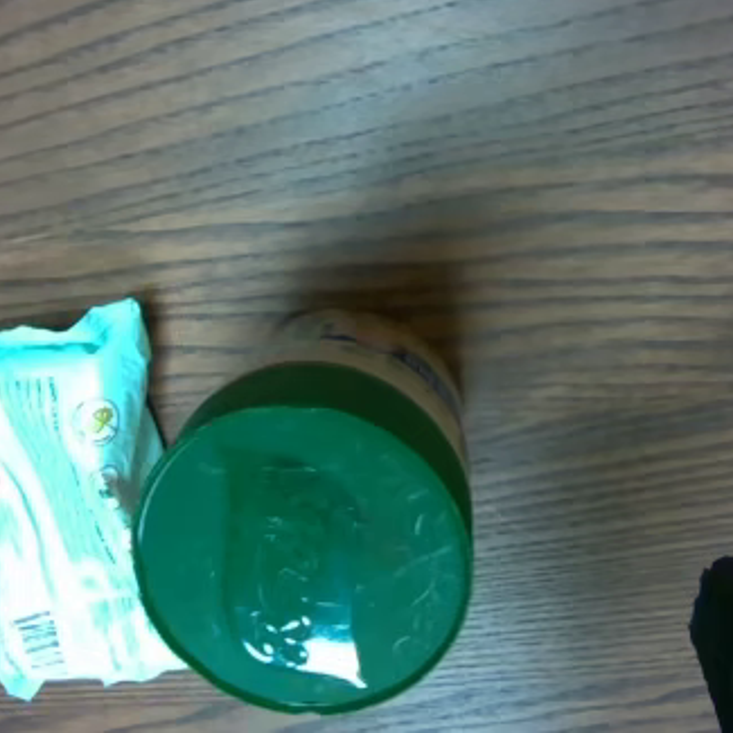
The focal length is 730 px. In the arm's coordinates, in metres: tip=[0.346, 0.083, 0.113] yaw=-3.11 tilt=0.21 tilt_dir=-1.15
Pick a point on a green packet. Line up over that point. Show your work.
Green packet: at (23, 398)
Where the gripper would land: (366, 476)
Error right in the image ≈ -0.096 m
Error up in the image ≈ -0.009 m (as if seen from straight overhead; perspective puts the point's pixel above the landing spot)
Image right, in the arm's axes = (cos(yaw), sin(yaw)) = (cos(-3.11), sin(-3.11)) = (-1.000, -0.032)
Image up, in the arm's axes = (-sin(yaw), cos(yaw)) = (0.032, -1.000)
Move = error right × image right + error up × image up = -0.096 × (-1.000, -0.032) + (-0.009) × (0.032, -1.000) = (0.096, 0.012) m
New position = tip + move = (0.346, 0.083) + (0.096, 0.012) = (0.442, 0.095) m
Distance to move = √(0.096² + 0.012²) = 0.097 m
Lined up to begin with (within 0.02 m)? 0.097 ≥ 0.02, so no
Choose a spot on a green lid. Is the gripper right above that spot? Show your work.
Green lid: at (303, 537)
Where the gripper would land: (366, 476)
Error right in the image ≈ -0.011 m
Error up in the image ≈ -0.012 m
Image right, in the arm's axes = (cos(yaw), sin(yaw)) = (cos(-3.11), sin(-3.11)) = (-1.000, -0.032)
Image up, in the arm's axes = (-sin(yaw), cos(yaw)) = (0.032, -1.000)
Move = error right × image right + error up × image up = -0.011 × (-1.000, -0.032) + (-0.012) × (0.032, -1.000) = (0.011, 0.012) m
New position = tip + move = (0.346, 0.083) + (0.011, 0.012) = (0.357, 0.095) m
Distance to move = √(0.011² + 0.012²) = 0.016 m
Lined up (within 0.02 m)? 0.016 < 0.02, so yes
